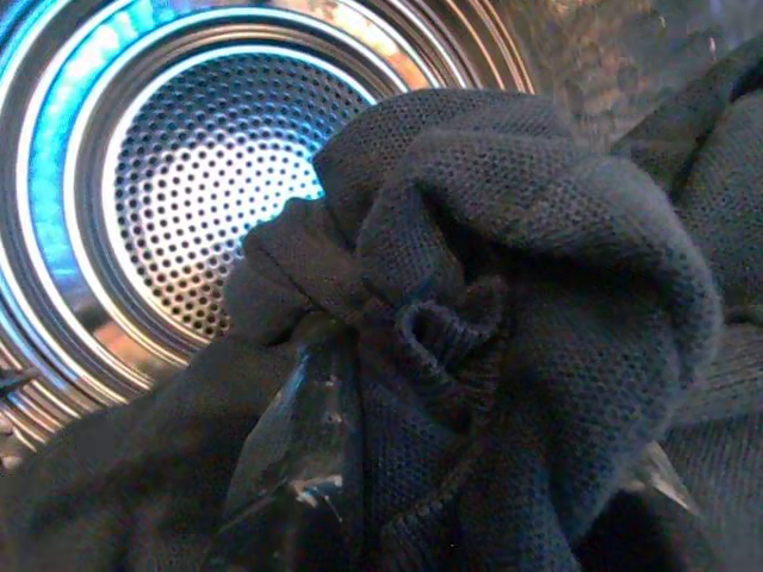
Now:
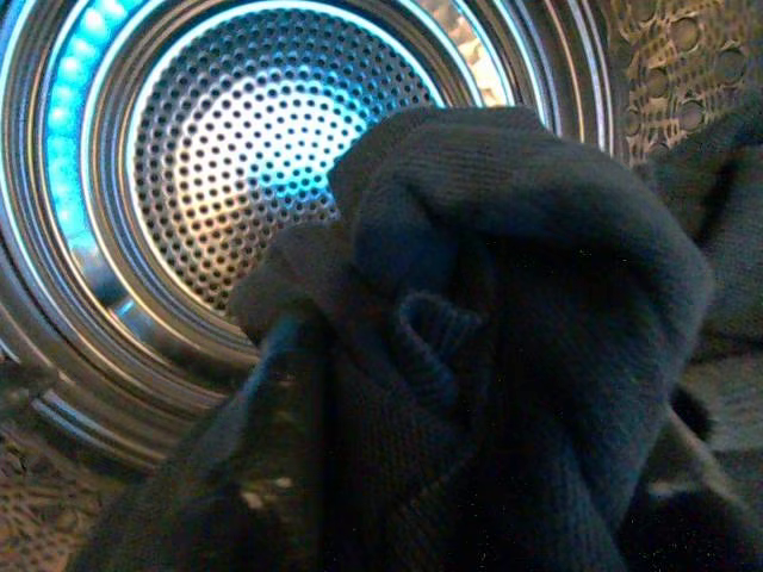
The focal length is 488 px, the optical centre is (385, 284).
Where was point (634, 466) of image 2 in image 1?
on the gripper
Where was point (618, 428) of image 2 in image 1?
on the gripper
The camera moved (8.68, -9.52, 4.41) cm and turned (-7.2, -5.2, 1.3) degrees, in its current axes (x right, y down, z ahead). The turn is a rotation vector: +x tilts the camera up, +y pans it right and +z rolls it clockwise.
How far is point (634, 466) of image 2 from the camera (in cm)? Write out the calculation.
In image 1: it moves with the camera, so can't triangulate
Estimated depth ≈ 5.5 cm
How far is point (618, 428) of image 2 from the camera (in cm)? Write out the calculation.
In image 1: it moves with the camera, so can't triangulate
Estimated depth ≈ 5.4 cm
